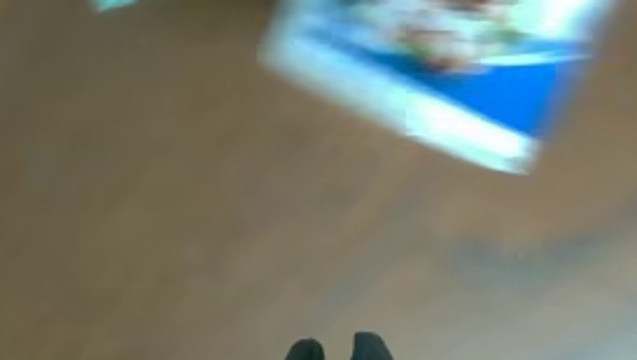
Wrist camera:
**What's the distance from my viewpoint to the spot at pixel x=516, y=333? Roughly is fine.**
242 mm

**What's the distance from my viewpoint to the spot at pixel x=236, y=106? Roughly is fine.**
259 mm

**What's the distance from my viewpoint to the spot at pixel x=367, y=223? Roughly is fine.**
251 mm

